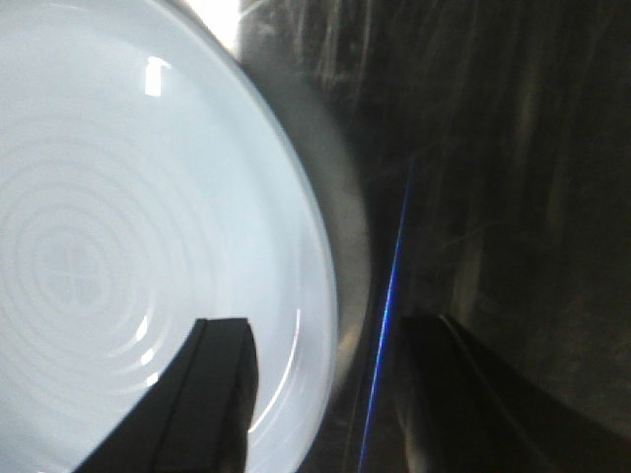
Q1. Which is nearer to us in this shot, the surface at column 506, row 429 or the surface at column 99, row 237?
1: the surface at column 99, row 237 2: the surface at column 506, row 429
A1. 2

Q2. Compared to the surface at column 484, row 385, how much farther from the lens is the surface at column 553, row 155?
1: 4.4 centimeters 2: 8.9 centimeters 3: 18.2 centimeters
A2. 1

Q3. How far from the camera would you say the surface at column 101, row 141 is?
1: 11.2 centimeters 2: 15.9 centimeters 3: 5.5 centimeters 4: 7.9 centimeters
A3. 2

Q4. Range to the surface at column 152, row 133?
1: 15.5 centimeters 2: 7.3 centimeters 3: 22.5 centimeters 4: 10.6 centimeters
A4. 1

